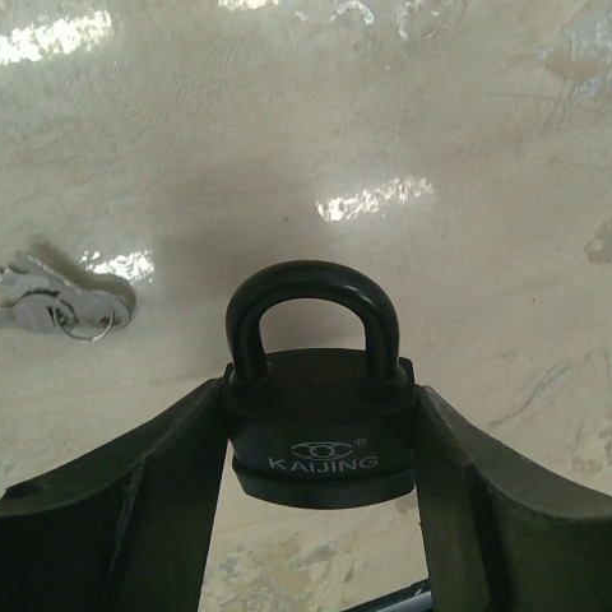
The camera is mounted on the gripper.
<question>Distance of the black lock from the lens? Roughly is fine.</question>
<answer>Approx. 12 cm</answer>
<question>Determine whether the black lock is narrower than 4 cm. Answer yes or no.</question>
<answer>No</answer>
